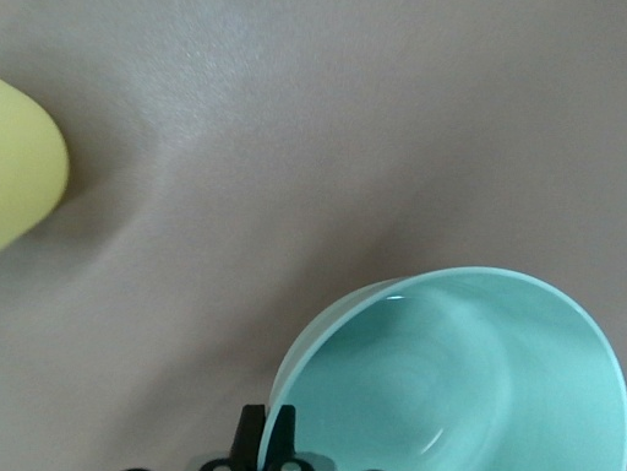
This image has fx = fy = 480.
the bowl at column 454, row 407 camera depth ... 20.5 centimetres.
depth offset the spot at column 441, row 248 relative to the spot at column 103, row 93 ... 3.0 centimetres.
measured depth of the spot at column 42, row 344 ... 19.1 centimetres.
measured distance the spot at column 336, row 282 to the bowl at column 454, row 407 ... 7.5 centimetres.
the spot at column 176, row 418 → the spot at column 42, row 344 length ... 6.5 centimetres.
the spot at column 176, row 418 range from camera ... 20.5 centimetres.
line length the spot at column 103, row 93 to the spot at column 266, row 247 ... 8.5 centimetres.
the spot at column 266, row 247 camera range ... 19.6 centimetres.
